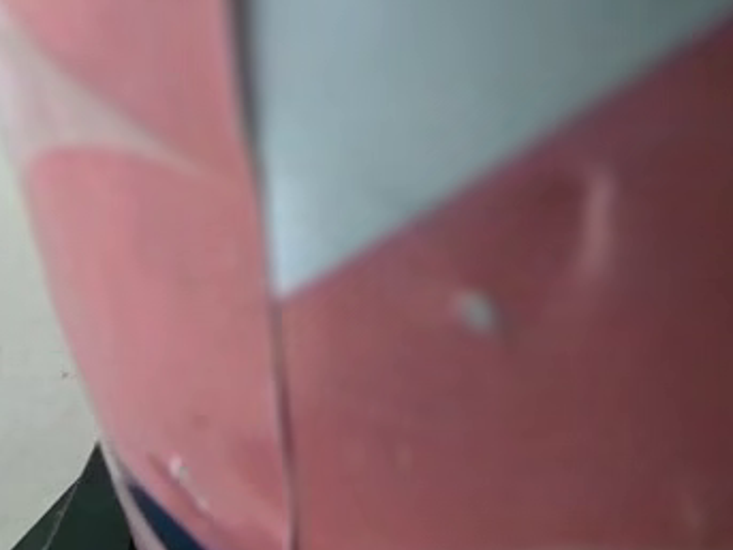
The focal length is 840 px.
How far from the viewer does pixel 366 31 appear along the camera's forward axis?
47 millimetres

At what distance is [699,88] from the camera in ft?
0.15

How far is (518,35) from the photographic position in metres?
0.05

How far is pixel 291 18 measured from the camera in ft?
0.16

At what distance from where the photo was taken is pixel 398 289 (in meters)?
0.04

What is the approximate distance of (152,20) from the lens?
0.169 feet

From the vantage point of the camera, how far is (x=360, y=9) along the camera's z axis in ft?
0.15
